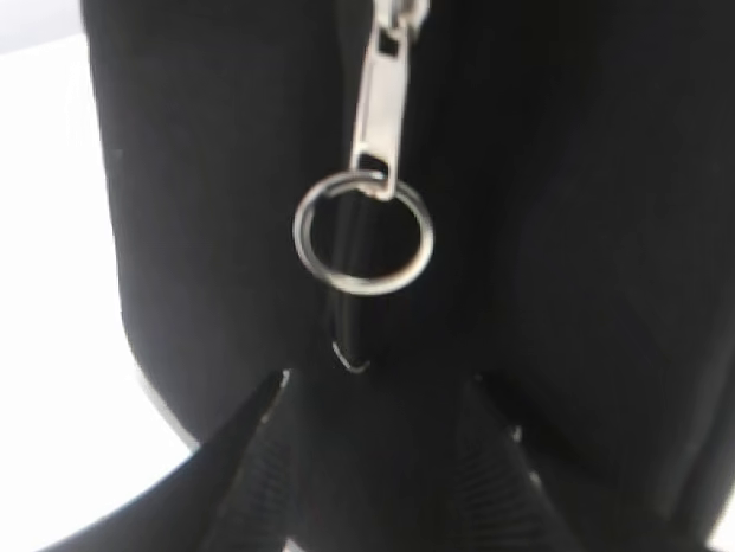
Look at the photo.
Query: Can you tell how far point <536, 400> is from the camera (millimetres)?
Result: 103 millimetres from the camera.
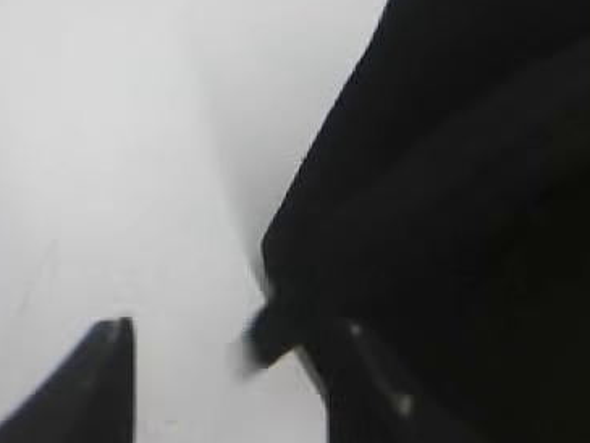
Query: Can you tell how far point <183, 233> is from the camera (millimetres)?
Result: 329 millimetres from the camera.
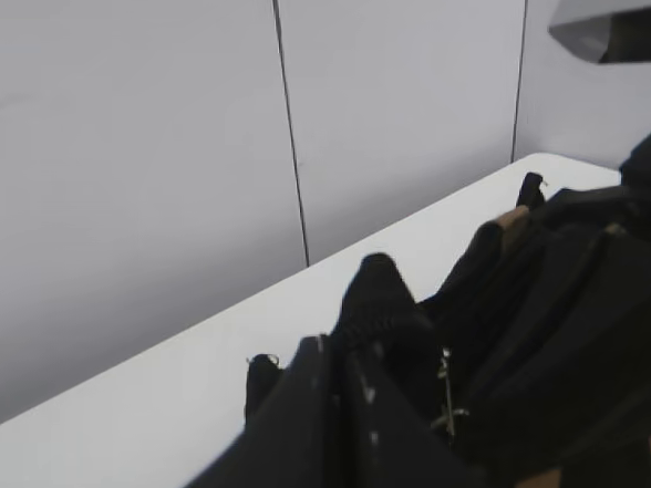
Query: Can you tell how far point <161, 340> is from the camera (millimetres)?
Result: 627 millimetres from the camera.
